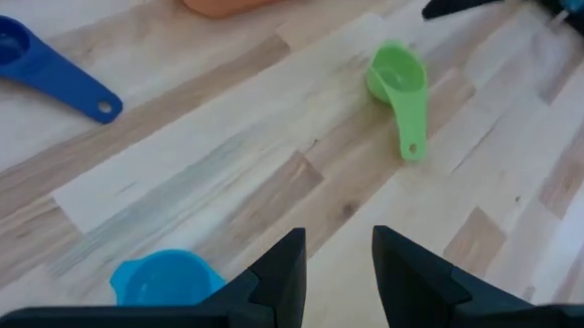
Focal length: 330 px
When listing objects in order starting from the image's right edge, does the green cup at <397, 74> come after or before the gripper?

before

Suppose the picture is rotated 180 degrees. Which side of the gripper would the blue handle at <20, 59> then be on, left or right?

right

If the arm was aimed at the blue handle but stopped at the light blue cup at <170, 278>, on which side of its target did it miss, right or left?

right

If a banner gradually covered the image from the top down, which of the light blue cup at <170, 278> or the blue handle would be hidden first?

the blue handle

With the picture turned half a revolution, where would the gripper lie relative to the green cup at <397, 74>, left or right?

right

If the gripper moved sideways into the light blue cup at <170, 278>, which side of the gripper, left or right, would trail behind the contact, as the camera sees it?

right

